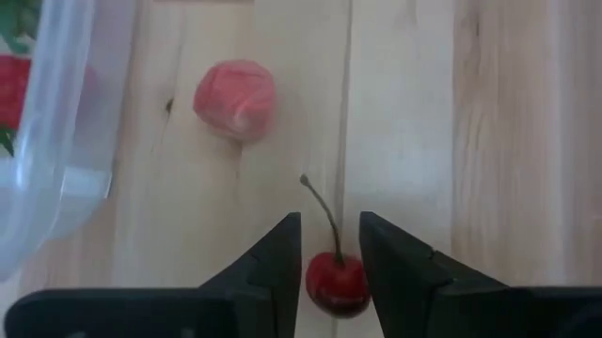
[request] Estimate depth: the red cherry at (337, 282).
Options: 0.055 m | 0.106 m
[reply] 0.106 m
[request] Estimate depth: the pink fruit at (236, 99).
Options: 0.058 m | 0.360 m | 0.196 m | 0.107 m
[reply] 0.107 m
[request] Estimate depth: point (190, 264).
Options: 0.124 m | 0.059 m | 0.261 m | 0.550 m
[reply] 0.124 m
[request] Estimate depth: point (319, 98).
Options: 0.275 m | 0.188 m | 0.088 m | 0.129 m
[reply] 0.129 m
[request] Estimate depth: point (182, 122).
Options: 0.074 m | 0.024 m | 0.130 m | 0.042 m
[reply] 0.130 m
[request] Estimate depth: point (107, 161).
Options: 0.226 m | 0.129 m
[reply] 0.129 m
